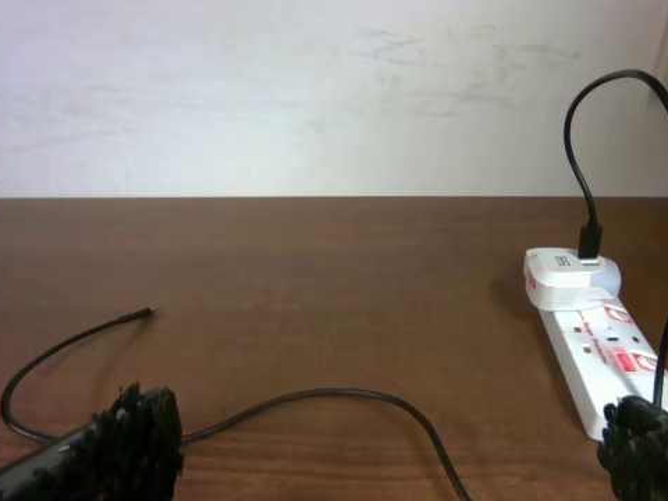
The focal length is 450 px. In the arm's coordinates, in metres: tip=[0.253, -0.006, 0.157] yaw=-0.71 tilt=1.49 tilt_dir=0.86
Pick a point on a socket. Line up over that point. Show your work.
Socket: at (606, 347)
Where the gripper would land: below the image
Offset right in the image ≈ 0.146 m
Offset up in the image ≈ 0.183 m
Image right, in the arm's axes = (cos(yaw), sin(yaw)) = (cos(-0.71), sin(-0.71)) = (0.758, -0.652)
Image up, in the arm's axes = (-sin(yaw), cos(yaw)) = (0.652, 0.758)
Move = offset right · image right + offset up · image up = 0.146 · (0.758, -0.652) + 0.183 · (0.652, 0.758) = (0.230, 0.044) m
Target = tip + move = (0.253, -0.006) + (0.230, 0.044) = (0.483, 0.038) m
Length of the move = √(0.230² + 0.044²) = 0.234 m
Already lined up (within 0.02 m)? 0.234 ≥ 0.02, so no
